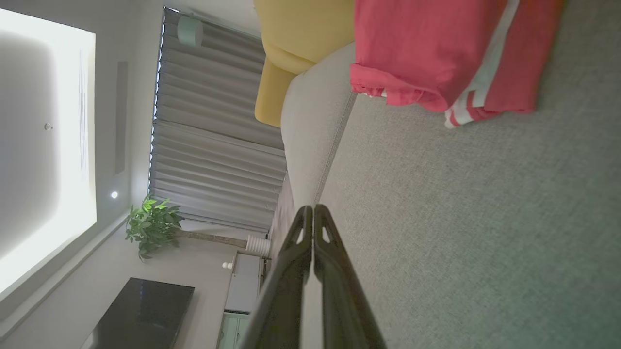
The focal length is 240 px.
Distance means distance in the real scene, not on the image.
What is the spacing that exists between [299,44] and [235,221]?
3.479 metres

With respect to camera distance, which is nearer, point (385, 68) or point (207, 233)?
point (385, 68)

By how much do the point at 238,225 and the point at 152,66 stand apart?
2587 mm

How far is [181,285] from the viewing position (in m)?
2.709

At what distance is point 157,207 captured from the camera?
3.207 m

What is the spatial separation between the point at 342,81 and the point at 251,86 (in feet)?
10.230

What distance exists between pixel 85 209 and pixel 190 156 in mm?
1443

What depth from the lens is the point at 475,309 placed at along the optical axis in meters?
0.121

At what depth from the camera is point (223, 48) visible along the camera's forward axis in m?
3.086

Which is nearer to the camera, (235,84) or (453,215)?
(453,215)

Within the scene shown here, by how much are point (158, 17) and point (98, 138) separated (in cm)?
164.8

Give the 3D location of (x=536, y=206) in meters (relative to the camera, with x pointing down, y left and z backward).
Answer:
(0.006, -0.104, -0.106)

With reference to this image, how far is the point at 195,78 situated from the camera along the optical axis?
319.0 centimetres

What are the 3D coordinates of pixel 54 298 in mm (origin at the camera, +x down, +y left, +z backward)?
(1018, 2494, -2189)

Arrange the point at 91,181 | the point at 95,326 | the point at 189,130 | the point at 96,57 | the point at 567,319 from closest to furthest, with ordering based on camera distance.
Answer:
the point at 567,319
the point at 95,326
the point at 96,57
the point at 91,181
the point at 189,130

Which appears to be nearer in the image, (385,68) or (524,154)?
(524,154)

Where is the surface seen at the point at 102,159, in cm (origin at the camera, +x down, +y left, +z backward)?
(-42.5, 259.0, -289.2)

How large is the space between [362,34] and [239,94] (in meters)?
3.554

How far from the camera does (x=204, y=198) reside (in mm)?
3879

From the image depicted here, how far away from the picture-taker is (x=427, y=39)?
0.137 meters

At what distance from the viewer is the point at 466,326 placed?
0.404ft

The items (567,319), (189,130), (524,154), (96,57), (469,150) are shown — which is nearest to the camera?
(567,319)

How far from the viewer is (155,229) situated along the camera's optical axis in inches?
119.32
